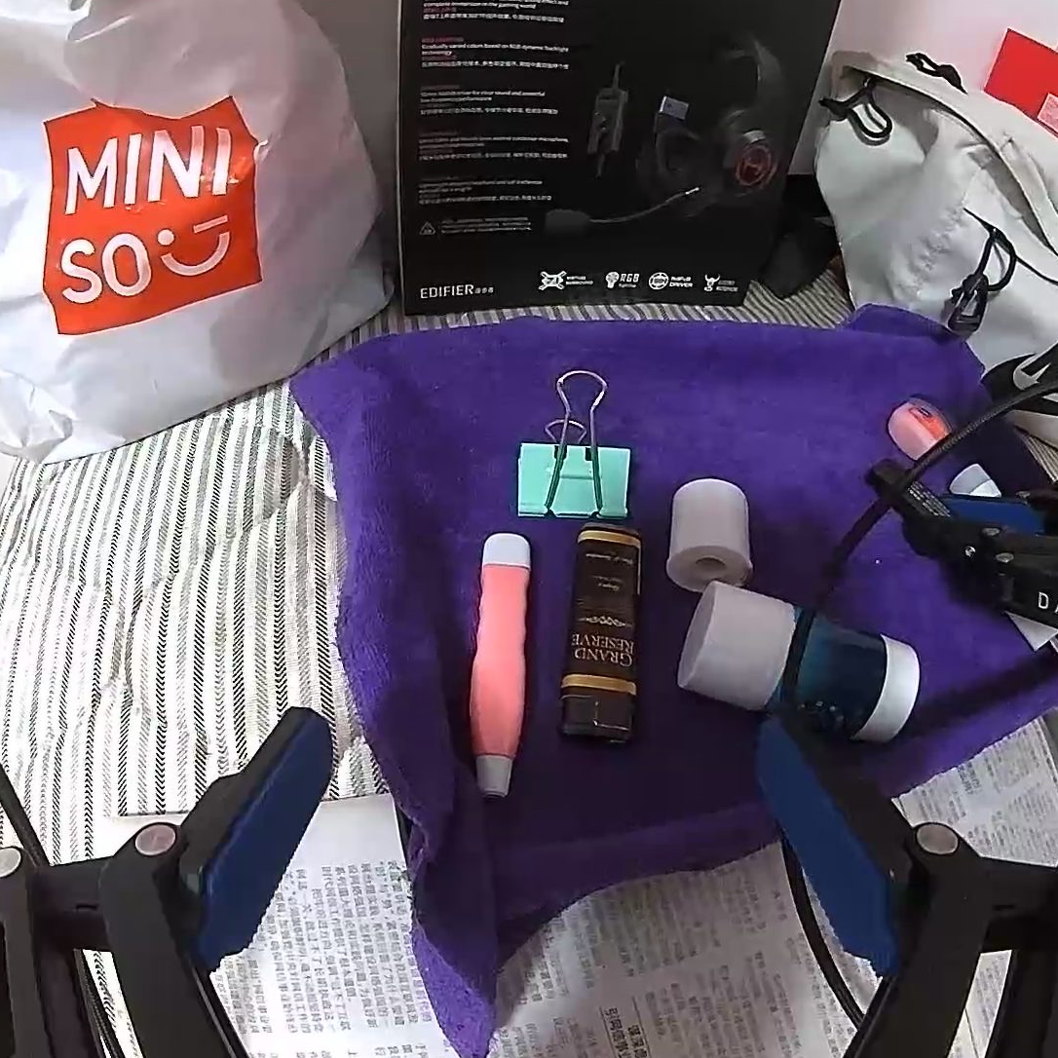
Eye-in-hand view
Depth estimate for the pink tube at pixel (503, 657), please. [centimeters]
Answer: Around 18cm.
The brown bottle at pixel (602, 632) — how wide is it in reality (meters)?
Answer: That'd be about 0.02m.
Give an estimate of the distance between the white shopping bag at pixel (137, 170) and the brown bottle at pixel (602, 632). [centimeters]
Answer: 22cm or so.
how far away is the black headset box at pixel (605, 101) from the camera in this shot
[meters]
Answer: 0.22m or so.
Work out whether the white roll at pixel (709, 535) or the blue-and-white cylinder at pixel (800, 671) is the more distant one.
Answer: Farther: the white roll
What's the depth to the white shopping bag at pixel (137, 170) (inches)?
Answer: It's roughly 5in from the lens.
